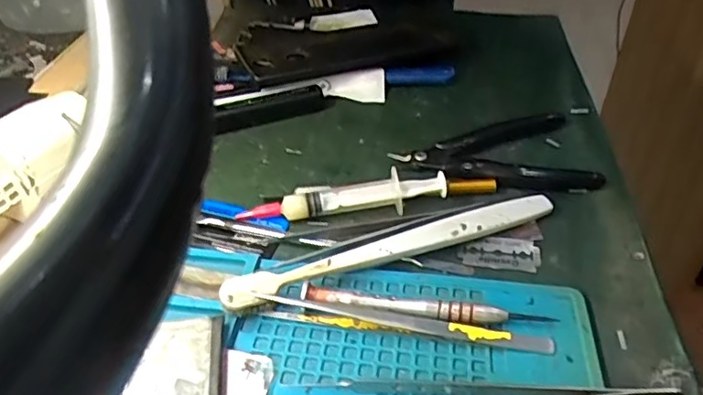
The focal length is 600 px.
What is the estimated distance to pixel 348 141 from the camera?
39.2 cm

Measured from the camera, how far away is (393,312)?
268mm

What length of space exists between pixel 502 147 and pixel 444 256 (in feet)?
0.358

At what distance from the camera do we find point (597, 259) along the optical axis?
30.4 cm

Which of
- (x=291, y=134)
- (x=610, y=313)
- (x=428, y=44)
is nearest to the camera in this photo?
(x=610, y=313)

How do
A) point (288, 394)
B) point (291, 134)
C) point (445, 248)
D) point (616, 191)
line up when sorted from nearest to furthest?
point (288, 394), point (445, 248), point (616, 191), point (291, 134)

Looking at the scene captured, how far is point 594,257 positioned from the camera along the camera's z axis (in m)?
0.305

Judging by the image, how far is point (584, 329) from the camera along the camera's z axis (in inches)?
10.53

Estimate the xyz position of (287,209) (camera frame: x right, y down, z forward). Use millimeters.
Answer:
(-35, 7, 326)

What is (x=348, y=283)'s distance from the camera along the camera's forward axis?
29.3 centimetres

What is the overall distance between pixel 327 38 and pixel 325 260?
264 millimetres

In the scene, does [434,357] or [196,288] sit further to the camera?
[196,288]

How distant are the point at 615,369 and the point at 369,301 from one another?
11.0 centimetres

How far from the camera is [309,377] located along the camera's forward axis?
252mm

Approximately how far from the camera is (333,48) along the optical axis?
1.597ft

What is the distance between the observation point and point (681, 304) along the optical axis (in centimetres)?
98.4

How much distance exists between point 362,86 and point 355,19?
0.411 feet

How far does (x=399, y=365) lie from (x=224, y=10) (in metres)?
0.390

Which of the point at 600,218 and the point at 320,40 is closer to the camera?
the point at 600,218

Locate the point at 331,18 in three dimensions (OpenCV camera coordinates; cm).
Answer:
(-1.7, -15.9, 52.9)

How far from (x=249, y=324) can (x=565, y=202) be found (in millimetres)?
190

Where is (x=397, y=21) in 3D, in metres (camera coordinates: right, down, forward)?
(0.040, -0.151, 0.510)

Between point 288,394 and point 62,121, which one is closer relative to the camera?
point 288,394
